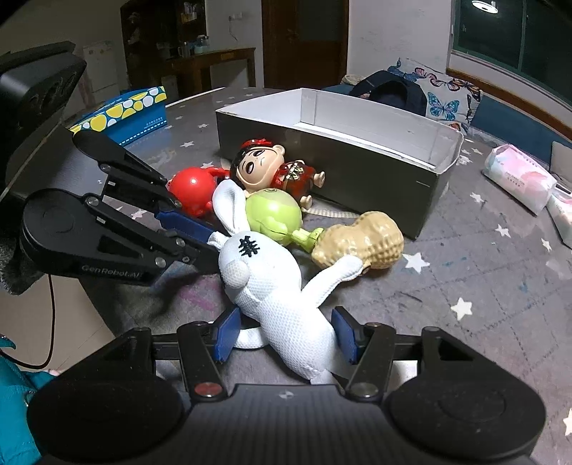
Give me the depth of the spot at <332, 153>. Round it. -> Its depth is about 0.23 metres.
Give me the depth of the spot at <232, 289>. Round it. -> Its depth is about 0.14 metres.
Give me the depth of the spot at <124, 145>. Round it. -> Its depth is about 0.44 metres.
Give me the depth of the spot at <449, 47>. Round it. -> Its depth is about 1.21 metres.
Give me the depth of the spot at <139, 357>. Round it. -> Its depth is about 0.06 metres.
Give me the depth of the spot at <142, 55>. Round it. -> Its depth is about 2.92 metres.
